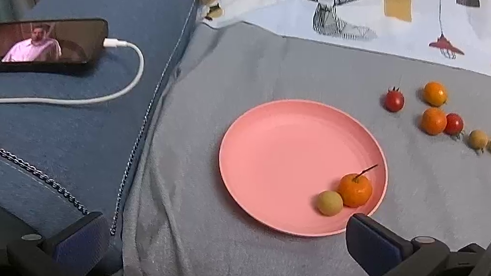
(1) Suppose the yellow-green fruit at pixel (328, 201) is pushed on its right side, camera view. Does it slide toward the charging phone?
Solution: Yes.
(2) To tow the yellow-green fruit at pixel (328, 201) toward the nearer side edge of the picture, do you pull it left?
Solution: No.
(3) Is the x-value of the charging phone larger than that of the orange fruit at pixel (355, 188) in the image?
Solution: No.
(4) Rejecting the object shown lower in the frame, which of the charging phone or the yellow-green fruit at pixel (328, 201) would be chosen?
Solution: The charging phone.
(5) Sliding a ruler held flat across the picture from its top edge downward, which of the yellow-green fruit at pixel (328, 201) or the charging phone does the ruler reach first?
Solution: The charging phone.
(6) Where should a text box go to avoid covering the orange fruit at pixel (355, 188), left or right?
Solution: Left.
